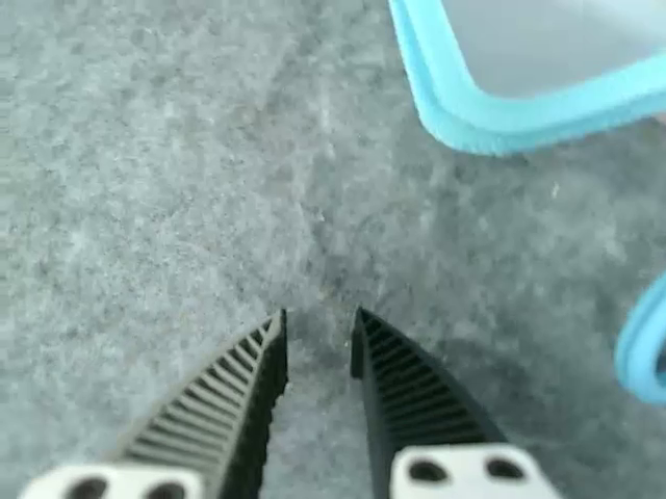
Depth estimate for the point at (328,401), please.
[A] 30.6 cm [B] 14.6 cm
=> [B]
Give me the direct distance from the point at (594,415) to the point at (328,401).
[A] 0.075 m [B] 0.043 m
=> [A]
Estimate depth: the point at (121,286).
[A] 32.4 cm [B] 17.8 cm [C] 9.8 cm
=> [B]
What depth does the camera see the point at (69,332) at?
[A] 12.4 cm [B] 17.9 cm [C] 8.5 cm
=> [B]
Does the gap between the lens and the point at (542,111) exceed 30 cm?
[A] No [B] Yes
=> [A]
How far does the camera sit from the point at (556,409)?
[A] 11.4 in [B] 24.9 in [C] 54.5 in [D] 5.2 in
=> [D]
